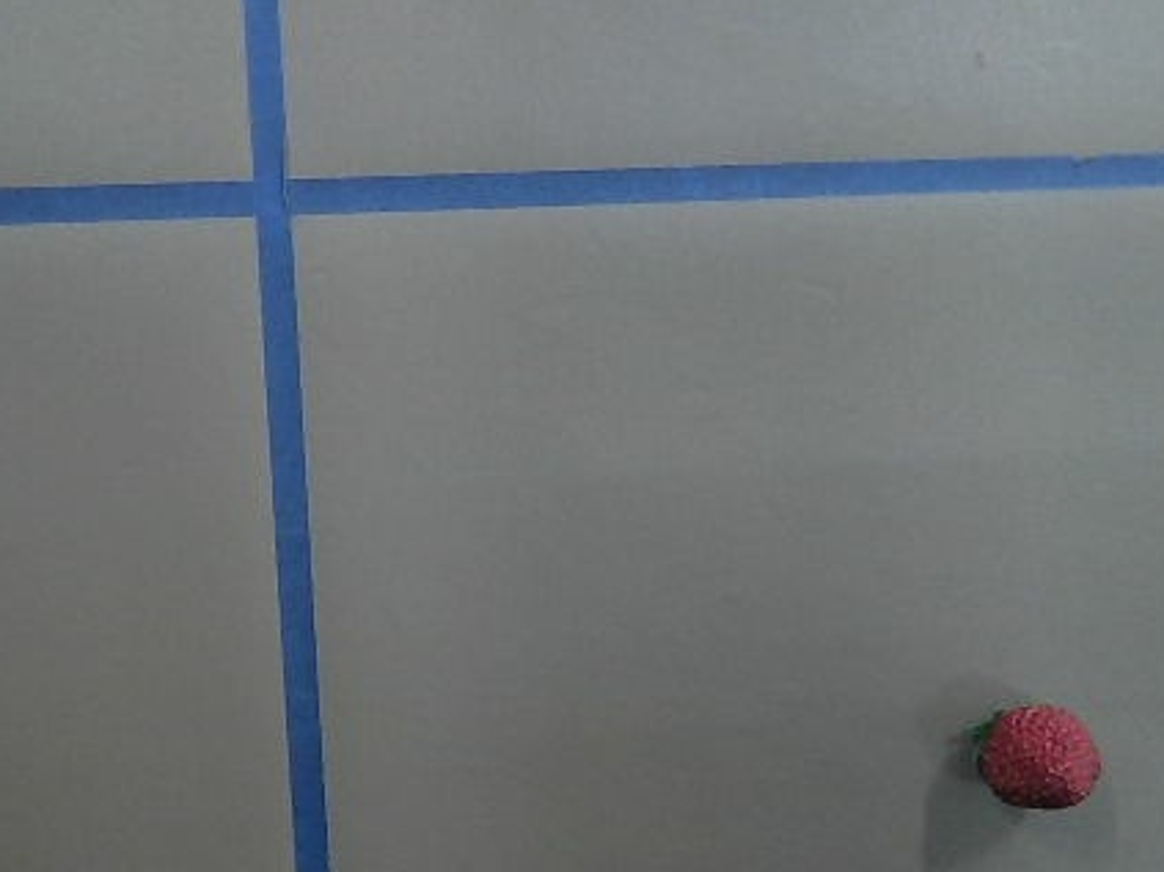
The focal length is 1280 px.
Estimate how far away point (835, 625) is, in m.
0.375
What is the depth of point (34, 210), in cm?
35.0
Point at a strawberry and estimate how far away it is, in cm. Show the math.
Position in the image: (1036, 749)
Edge pixels: (1036, 705), (1036, 807)
Span in pixels = 807 − 705 = 102 px
Physical span ≈ 2.9 cm
Depth = focal length × physical span ÷ span in pixels = 1280 × 2.9 ÷ 102 = 36.4 cm
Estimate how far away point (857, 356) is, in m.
0.370
